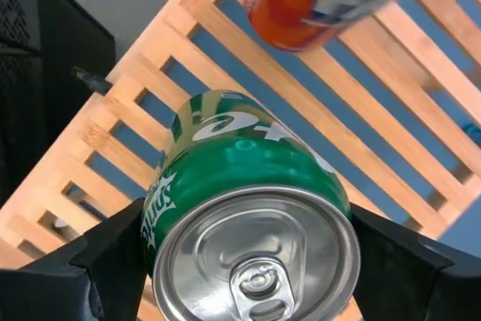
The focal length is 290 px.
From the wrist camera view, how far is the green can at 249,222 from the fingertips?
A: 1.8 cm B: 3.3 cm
B
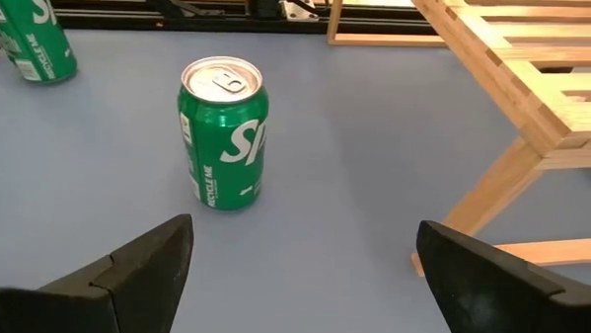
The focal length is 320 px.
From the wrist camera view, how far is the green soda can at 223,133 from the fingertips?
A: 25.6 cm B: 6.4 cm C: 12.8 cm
C
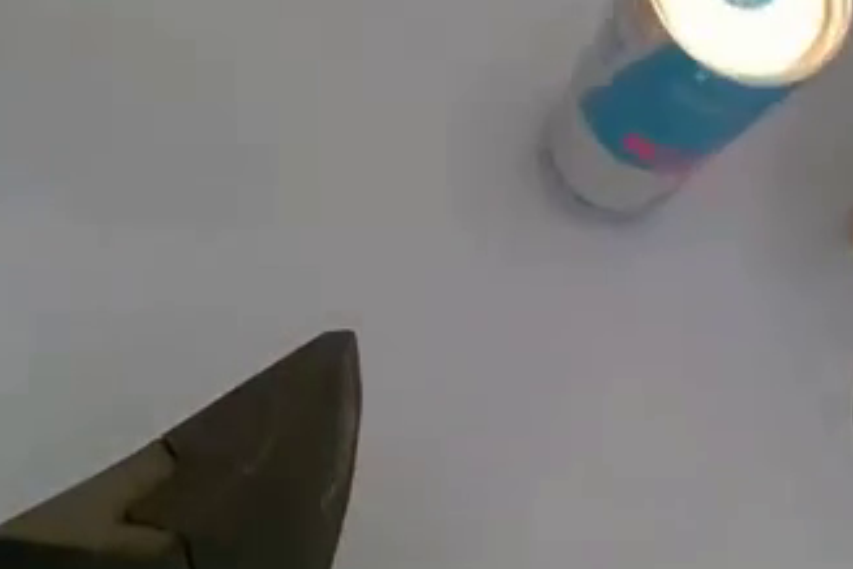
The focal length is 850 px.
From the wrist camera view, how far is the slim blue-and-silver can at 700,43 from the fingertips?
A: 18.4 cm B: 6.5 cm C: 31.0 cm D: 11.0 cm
D
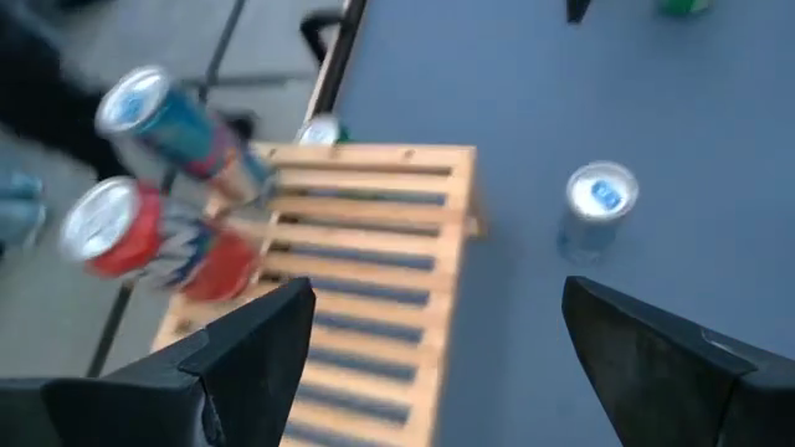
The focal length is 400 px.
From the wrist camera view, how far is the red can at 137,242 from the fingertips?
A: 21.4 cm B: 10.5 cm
A
